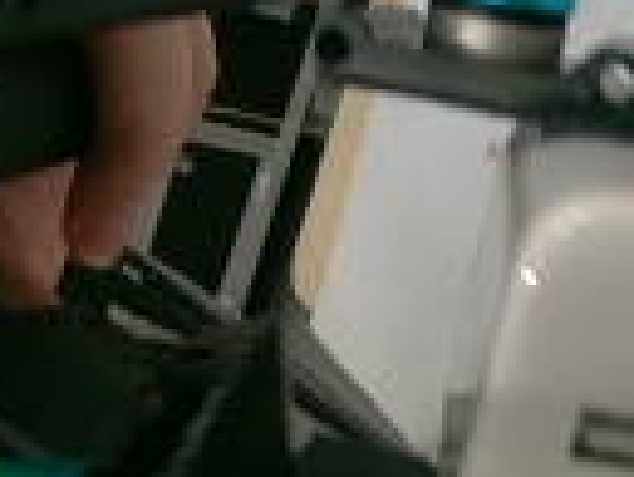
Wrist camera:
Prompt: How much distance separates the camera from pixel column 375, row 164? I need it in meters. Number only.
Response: 0.578

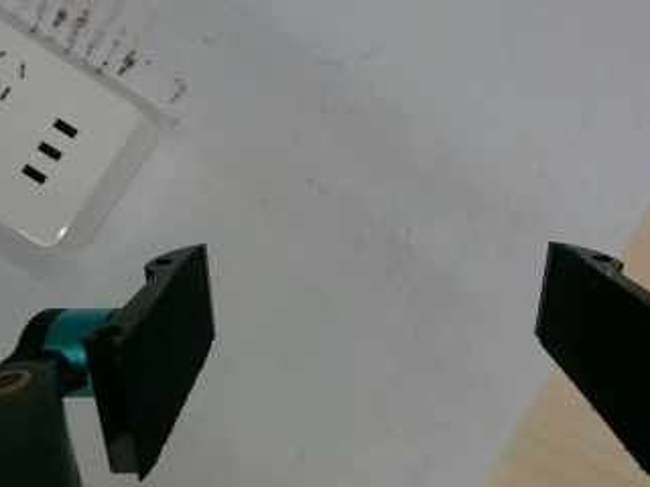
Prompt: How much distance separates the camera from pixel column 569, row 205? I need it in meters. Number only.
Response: 0.266

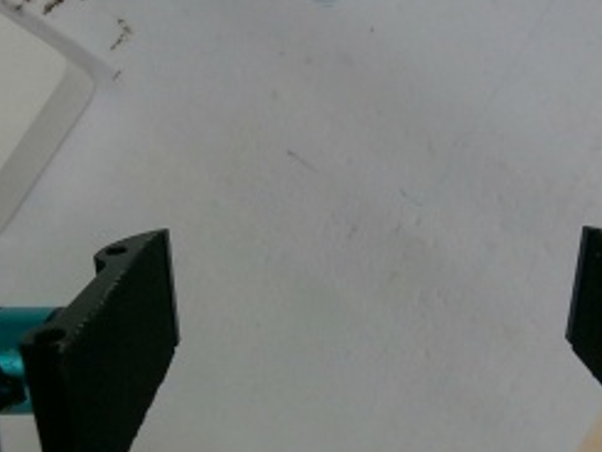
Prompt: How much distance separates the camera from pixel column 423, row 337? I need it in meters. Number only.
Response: 0.238

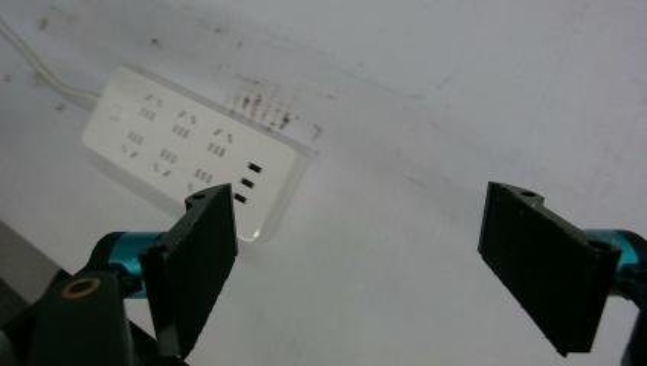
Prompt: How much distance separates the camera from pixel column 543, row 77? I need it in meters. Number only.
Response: 0.255

